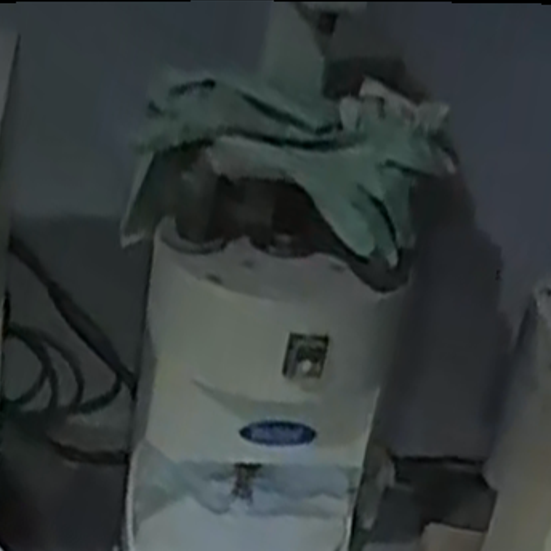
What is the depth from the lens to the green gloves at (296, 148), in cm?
96.1
